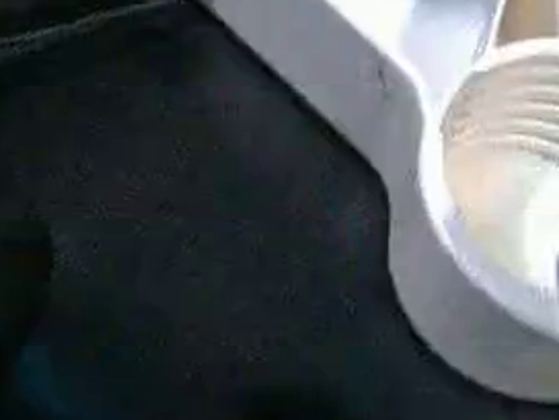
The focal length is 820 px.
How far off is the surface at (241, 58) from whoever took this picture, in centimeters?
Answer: 19.4 centimeters.
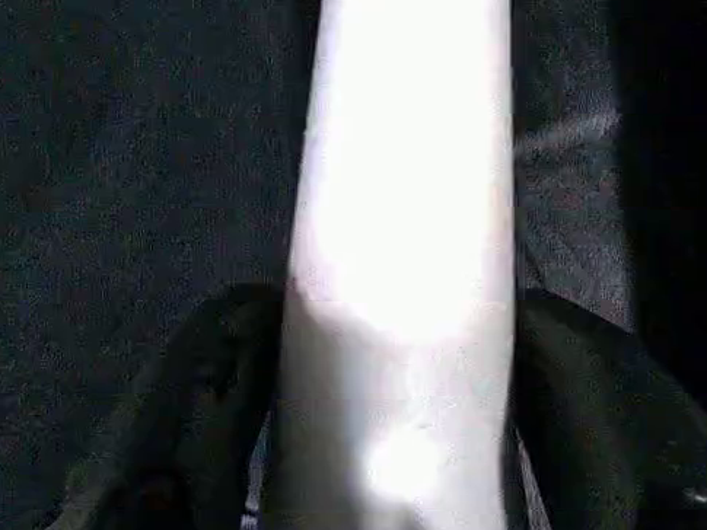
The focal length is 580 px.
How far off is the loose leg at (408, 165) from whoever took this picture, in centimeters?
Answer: 9.3 centimeters.
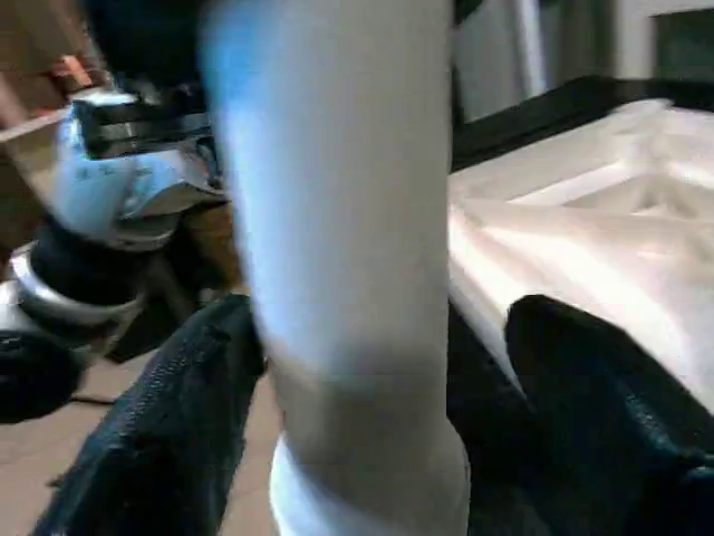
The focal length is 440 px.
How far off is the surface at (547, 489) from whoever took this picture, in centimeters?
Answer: 25.3 centimeters.
